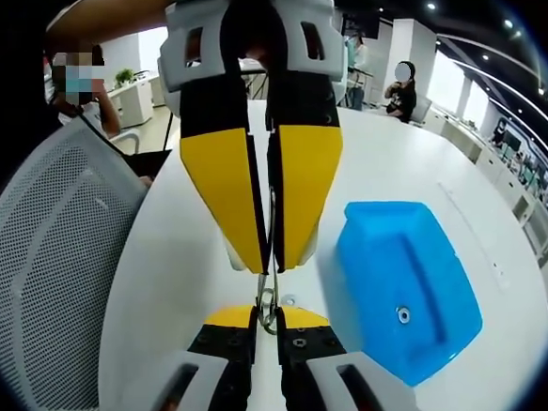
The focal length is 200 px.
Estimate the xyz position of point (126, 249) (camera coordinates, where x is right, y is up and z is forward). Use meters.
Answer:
(-0.167, -0.047, 0.176)

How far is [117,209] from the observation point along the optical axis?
199 millimetres

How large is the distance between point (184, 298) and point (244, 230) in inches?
5.32

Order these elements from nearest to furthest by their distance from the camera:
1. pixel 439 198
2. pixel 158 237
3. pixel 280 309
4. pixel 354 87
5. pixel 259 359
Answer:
pixel 280 309, pixel 259 359, pixel 158 237, pixel 439 198, pixel 354 87

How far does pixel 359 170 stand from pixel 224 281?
0.28 meters

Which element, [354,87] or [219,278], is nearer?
[219,278]

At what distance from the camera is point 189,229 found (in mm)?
207

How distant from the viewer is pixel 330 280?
176 mm

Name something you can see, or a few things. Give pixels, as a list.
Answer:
- tweezers (266, 302)

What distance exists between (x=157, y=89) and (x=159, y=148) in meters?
2.10

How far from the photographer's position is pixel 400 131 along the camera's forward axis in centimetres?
56.3

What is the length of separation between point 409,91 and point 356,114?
159.3cm

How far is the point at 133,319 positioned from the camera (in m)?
0.12

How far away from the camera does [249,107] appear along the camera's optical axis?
0.55 meters

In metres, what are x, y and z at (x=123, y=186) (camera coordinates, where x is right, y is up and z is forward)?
(-0.204, 0.030, 0.213)

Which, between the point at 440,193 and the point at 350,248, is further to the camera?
the point at 440,193

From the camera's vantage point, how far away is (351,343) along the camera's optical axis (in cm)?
12.9

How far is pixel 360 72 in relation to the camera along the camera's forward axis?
1324 millimetres
